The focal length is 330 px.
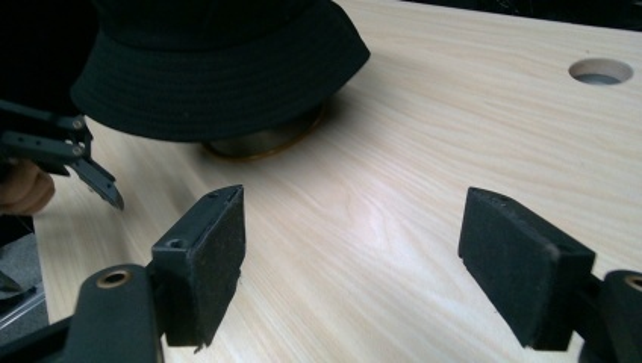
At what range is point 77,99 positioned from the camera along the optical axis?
27.6cm

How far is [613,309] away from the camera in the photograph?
57 mm

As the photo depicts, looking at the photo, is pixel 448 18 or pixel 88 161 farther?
pixel 448 18

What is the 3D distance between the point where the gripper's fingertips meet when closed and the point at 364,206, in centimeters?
16.7

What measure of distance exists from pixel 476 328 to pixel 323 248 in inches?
4.58

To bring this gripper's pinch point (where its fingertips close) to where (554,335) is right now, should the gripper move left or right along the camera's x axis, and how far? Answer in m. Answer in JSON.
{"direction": "right", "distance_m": 0.041}

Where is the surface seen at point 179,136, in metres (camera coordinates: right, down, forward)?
(-0.110, -0.035, 0.255)

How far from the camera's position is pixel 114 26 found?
0.819 ft

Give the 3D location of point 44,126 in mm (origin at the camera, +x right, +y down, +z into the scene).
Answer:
(-204, -41, 242)

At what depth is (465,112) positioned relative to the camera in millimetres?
318

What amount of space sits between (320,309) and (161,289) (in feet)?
0.585

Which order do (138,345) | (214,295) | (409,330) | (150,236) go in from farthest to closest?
(150,236) → (409,330) → (214,295) → (138,345)

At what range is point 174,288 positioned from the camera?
66mm

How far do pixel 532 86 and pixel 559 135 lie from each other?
0.072 meters

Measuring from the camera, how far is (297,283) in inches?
9.61

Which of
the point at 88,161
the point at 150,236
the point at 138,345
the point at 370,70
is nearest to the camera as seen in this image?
the point at 138,345

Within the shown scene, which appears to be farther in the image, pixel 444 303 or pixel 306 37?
pixel 306 37

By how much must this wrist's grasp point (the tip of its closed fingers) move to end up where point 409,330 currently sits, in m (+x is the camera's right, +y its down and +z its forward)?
(0.046, 0.086, 0.091)

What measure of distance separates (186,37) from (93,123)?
0.386 meters

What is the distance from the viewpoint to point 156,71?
0.253 metres

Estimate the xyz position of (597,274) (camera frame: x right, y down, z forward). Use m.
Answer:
(0.166, 0.056, 0.196)

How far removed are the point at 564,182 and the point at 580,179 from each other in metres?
0.011

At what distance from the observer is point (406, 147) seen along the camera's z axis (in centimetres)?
30.8

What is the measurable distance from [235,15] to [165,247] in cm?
21.9

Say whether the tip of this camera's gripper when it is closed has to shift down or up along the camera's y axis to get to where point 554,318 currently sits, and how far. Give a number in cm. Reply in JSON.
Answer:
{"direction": "down", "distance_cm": 2.2}

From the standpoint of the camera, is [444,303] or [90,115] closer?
[444,303]

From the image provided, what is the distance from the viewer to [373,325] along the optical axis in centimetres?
21.1
